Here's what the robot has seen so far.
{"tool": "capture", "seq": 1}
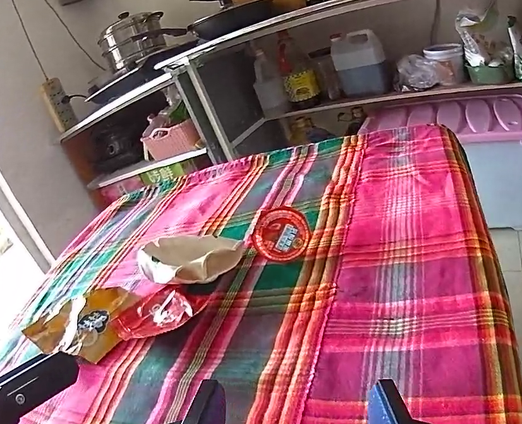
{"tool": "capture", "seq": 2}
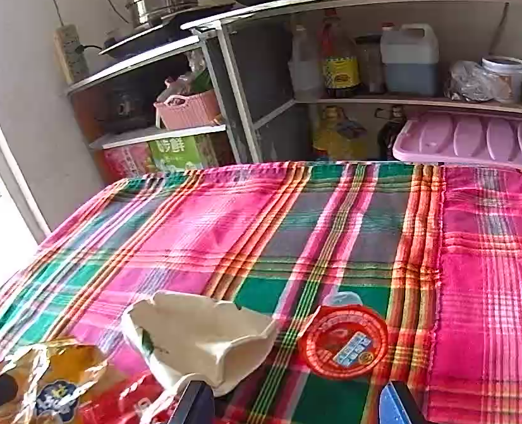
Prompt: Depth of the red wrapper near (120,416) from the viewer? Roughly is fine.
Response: 8 inches

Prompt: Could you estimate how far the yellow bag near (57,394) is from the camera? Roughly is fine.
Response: 9 inches

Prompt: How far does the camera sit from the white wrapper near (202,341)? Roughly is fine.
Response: 9 inches

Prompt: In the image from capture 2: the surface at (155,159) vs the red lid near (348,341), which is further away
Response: the surface at (155,159)

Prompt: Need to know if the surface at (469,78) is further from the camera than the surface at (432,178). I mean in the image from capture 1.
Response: yes

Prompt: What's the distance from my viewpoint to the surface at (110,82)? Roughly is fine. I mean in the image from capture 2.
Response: 53 inches

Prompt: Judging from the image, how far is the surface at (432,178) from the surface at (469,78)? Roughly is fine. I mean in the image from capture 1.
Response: 37 inches

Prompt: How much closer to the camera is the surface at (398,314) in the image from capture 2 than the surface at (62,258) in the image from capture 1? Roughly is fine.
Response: 14 inches

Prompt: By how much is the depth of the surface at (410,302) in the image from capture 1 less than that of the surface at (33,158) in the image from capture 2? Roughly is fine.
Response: 40 inches

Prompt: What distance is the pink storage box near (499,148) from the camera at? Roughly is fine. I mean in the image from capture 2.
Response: 32 inches

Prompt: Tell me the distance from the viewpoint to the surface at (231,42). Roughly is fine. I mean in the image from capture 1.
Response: 43 inches

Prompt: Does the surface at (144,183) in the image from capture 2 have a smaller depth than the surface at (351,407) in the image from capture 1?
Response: no

